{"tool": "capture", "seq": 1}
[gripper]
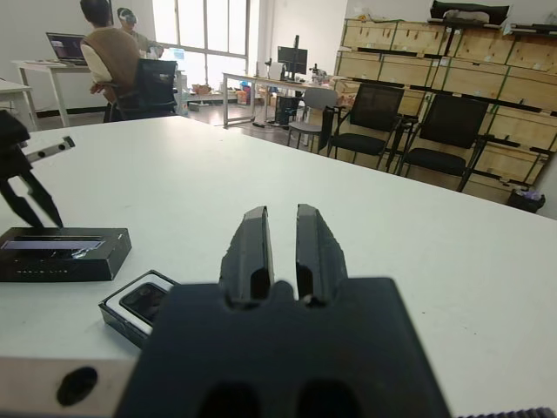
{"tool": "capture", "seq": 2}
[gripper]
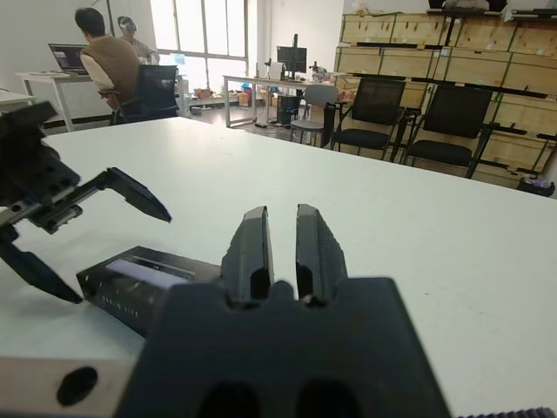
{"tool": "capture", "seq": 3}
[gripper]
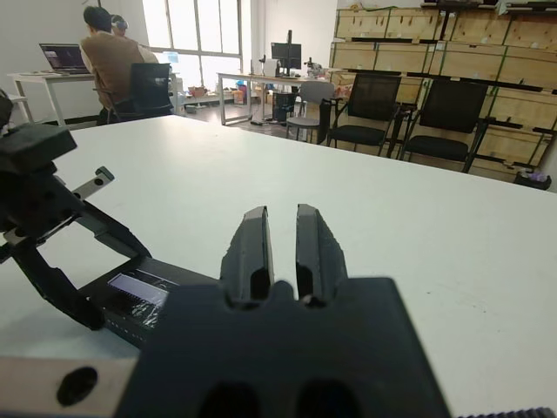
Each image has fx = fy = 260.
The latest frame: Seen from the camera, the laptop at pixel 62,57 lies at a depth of 2.12 m.
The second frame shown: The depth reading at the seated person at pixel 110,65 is 1.81 m.
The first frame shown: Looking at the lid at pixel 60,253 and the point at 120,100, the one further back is the point at 120,100.
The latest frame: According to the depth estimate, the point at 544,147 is 2.04 m from the camera.
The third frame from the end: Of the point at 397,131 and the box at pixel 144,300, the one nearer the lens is the box at pixel 144,300.
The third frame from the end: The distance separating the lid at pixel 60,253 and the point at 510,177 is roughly 2.94 m.
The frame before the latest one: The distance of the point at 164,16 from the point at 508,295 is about 4.76 m.
